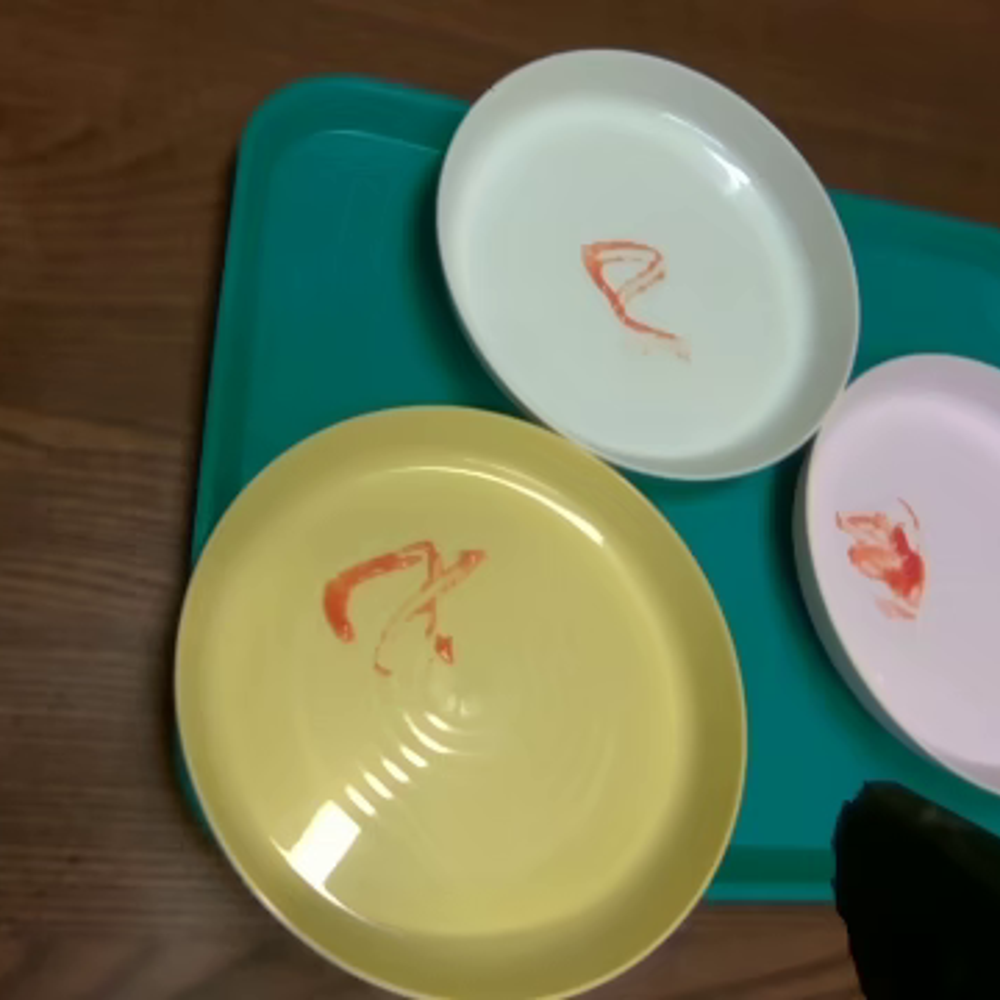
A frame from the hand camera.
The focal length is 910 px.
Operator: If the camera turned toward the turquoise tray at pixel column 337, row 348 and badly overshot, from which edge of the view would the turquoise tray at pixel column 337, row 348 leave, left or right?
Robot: Right.
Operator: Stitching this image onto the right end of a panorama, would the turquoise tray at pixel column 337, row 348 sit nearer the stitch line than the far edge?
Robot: Yes.
